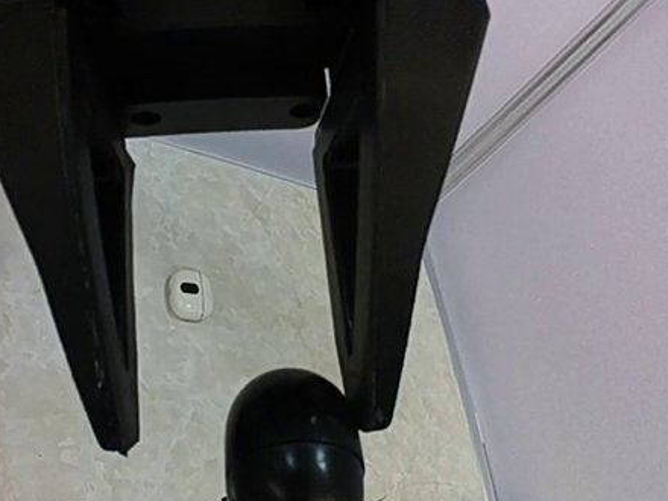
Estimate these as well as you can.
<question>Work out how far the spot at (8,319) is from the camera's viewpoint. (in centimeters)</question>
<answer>38.9 centimeters</answer>
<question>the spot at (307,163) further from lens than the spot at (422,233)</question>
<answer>yes</answer>
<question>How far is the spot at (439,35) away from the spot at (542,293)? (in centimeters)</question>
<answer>64.8 centimeters</answer>
